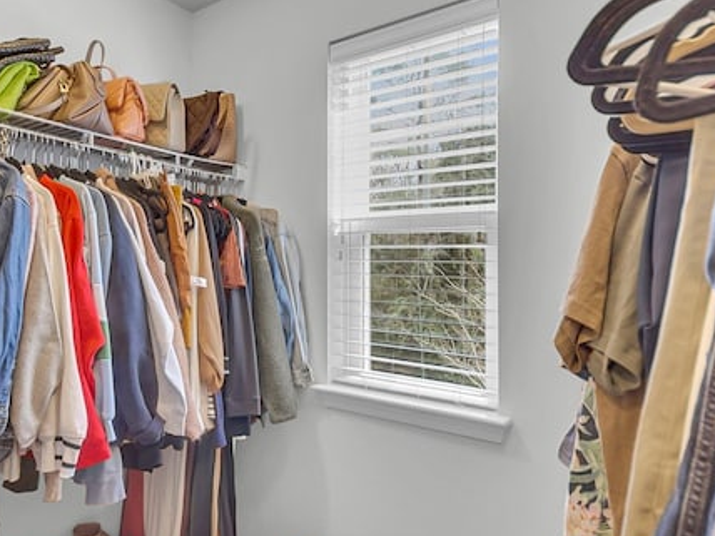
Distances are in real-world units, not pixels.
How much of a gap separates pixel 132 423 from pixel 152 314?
0.29 meters

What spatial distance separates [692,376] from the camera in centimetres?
44

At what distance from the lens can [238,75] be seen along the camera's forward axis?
2099mm

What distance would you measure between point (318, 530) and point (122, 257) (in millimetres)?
1236

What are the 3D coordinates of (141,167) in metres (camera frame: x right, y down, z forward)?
(-0.84, -0.39, 1.84)

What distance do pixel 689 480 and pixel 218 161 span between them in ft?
6.11

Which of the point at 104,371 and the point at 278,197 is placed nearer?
the point at 104,371

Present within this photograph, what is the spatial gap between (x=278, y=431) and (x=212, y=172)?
110cm

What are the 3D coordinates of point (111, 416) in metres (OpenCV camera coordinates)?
(-0.61, 0.37, 1.16)

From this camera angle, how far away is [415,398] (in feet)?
5.46

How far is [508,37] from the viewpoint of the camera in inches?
58.4

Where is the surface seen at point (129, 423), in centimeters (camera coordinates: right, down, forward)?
(-59, 40, 123)

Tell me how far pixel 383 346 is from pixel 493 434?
0.49 metres

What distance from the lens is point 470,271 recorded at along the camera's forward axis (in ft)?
5.27

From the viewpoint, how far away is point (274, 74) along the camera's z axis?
6.51 ft

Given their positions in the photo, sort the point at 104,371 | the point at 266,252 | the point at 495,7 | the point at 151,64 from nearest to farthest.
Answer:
1. the point at 104,371
2. the point at 495,7
3. the point at 266,252
4. the point at 151,64

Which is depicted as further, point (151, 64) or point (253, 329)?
point (151, 64)

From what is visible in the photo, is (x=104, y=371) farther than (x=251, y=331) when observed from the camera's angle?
No

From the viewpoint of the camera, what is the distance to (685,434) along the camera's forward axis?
1.41 feet

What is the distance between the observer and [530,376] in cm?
145

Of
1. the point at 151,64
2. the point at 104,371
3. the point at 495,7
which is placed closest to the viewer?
the point at 104,371

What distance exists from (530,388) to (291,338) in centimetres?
84

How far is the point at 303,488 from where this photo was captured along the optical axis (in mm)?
1861
